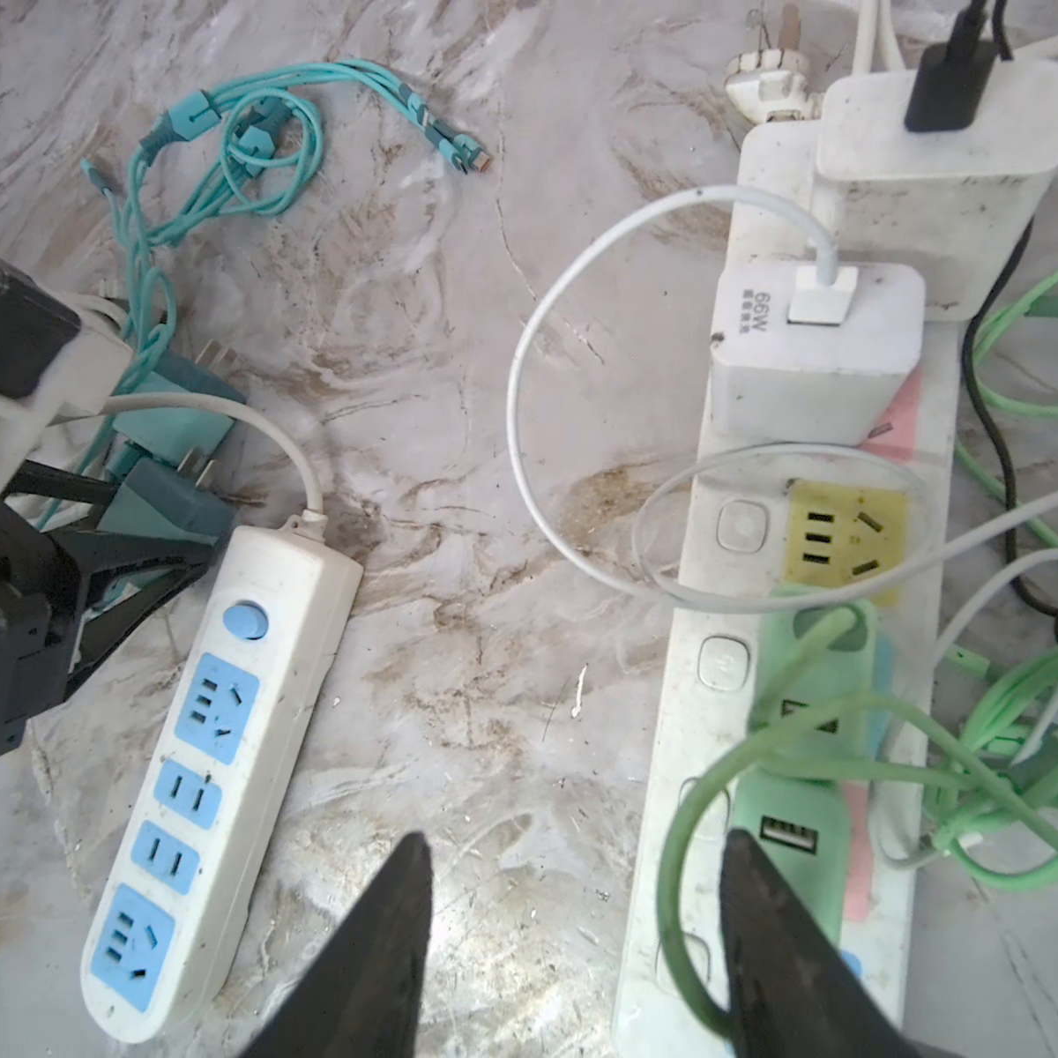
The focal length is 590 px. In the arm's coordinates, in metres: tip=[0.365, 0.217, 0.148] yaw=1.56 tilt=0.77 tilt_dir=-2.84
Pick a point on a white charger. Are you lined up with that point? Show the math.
White charger: at (815, 368)
Going straight down, the gripper lands at: (668, 780)
Error right in the picture ≈ 0.047 m
Error up in the picture ≈ 0.098 m
Picture right, in the arm's axes = (cos(yaw), sin(yaw)) = (cos(1.56), sin(1.56)) = (0.011, 1.000)
Picture up, in the arm's axes = (-sin(yaw), cos(yaw)) = (-1.000, 0.011)
Move = error right * picture right + error up * picture up = 0.047 * (0.011, 1.000) + 0.098 * (-1.000, 0.011) = (-0.097, 0.048) m
New position = tip + move = (0.365, 0.217) + (-0.097, 0.048) = (0.268, 0.265) m
Distance to move = sqrt((-0.097)^2 + 0.048^2) = 0.108 m
Lined up (within 0.02 m)? 0.108 >= 0.02, so no
